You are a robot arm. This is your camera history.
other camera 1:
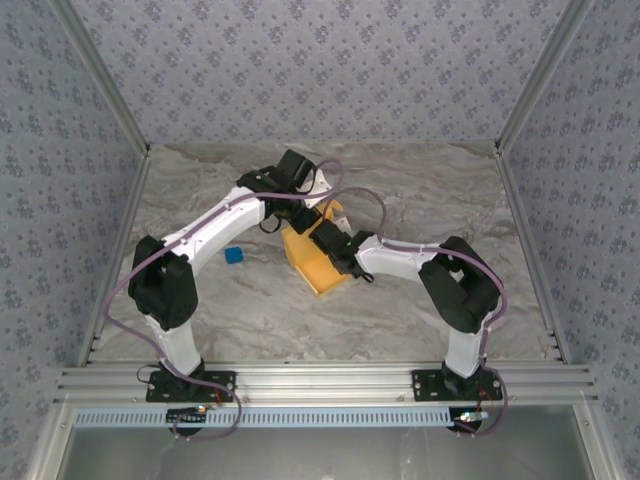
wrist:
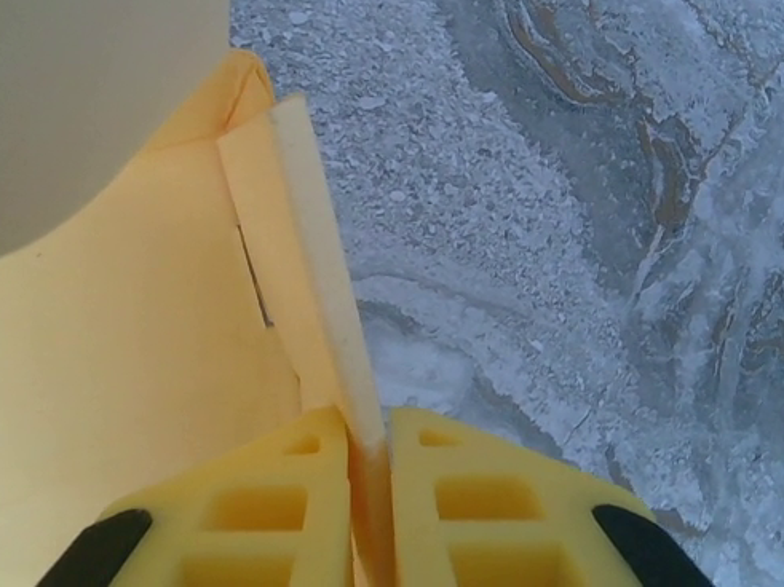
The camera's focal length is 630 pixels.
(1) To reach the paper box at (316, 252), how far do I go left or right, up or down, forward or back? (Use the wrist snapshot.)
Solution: 0.7 cm left, 3.5 cm up and 0.5 cm back
